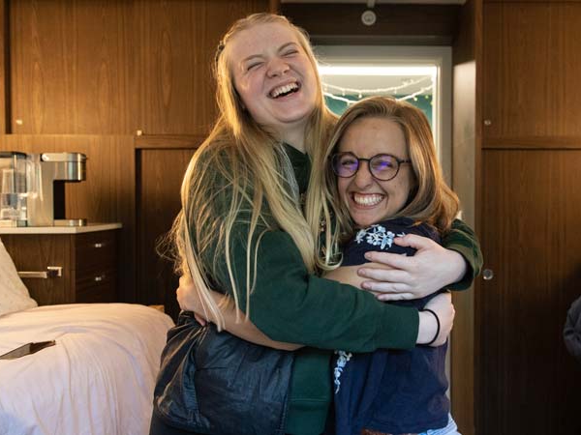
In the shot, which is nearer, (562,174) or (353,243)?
(353,243)

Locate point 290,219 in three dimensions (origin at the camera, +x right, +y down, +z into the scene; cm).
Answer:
(0, 0, 110)

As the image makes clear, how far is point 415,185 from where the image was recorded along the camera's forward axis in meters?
1.27

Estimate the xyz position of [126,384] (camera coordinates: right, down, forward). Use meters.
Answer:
(-0.58, 0.59, 2.29)

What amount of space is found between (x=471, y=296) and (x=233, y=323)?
2360mm

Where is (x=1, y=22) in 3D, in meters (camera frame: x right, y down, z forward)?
(-1.54, -1.05, 3.50)

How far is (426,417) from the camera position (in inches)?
41.6

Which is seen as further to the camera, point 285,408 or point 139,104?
point 139,104

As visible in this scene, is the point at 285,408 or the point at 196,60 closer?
the point at 285,408

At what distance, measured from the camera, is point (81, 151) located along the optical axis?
3513mm

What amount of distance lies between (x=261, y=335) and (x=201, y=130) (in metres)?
2.54

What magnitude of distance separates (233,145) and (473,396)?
260 cm

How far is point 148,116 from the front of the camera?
11.6 ft

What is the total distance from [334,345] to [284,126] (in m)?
0.53

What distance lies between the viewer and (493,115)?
11.5 feet

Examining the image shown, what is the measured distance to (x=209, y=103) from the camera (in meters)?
3.50

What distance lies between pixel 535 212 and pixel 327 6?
66.0 inches

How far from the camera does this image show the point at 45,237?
2.93 m

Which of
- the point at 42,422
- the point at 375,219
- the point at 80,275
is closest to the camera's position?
the point at 375,219

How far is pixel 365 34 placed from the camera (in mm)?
3671

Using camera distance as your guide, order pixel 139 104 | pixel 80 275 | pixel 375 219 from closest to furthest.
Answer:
1. pixel 375 219
2. pixel 80 275
3. pixel 139 104

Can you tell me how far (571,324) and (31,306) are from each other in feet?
8.10

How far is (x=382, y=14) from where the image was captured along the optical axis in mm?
3644
